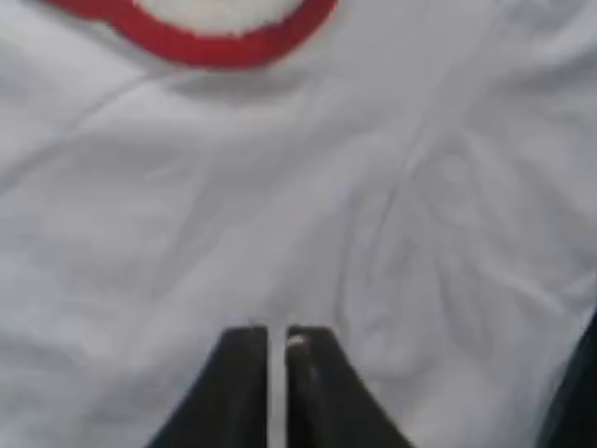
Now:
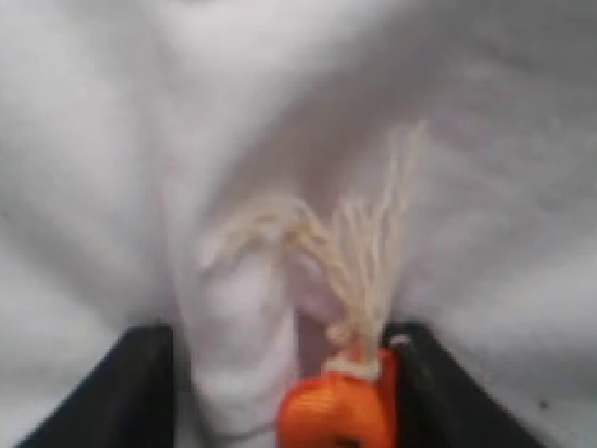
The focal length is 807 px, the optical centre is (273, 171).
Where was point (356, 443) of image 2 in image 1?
out of view
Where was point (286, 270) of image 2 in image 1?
out of view
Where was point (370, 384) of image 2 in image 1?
moved
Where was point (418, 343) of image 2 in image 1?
on the gripper
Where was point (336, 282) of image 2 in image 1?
out of view
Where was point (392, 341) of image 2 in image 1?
on the gripper
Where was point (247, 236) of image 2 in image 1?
out of view
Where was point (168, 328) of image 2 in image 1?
on the gripper
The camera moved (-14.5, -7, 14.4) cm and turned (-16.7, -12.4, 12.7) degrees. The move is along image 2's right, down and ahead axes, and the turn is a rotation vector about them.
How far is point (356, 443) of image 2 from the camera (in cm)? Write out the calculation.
Same point in image 1: out of view, so can't triangulate
Depth by eye ≈ 9.9 cm
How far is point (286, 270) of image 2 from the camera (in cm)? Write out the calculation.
Same point in image 1: out of view, so can't triangulate
Depth by eye ≈ 10.6 cm
